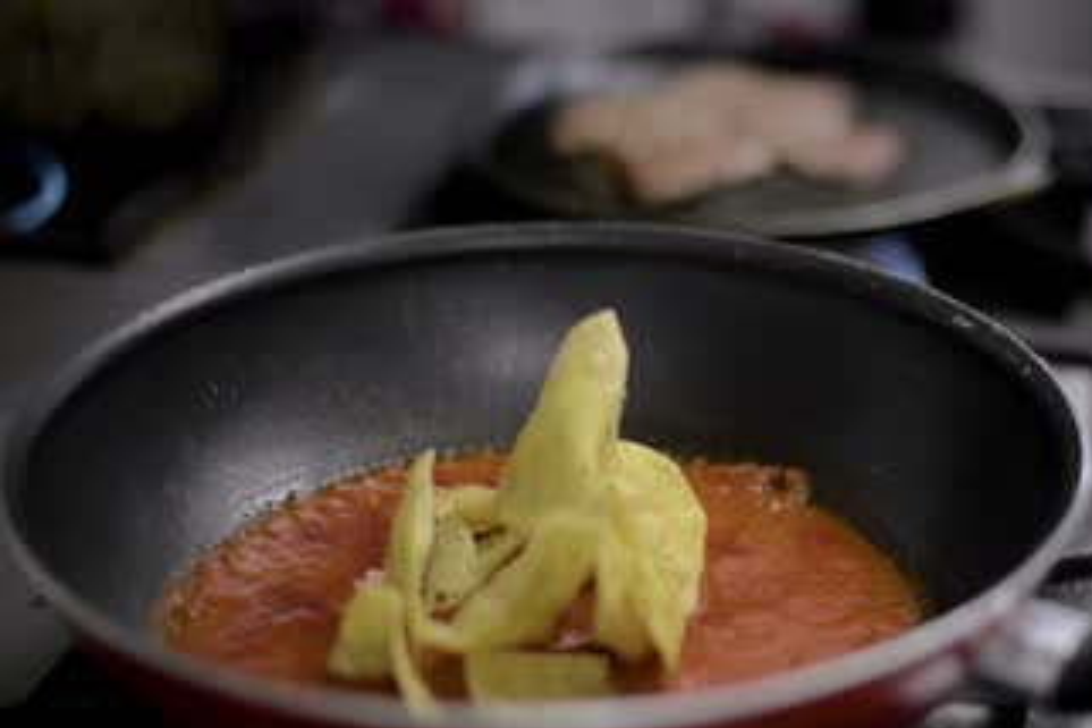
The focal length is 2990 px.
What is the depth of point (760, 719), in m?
0.819
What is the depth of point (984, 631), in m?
0.849
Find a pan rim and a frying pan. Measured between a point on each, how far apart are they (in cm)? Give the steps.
Pan rim: at (824, 219), depth ≈ 119.3 cm
Frying pan: at (923, 188), depth ≈ 131.9 cm
Gap across the image ≈ 5.0 cm
Depth gap = 131.9 - 119.3 = 12.6 cm
Total distance = sqrt(gap across the image^2 + depth gap^2) = sqrt(5.0^2 + 12.6^2) = 13.6 cm
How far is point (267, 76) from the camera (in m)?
1.478
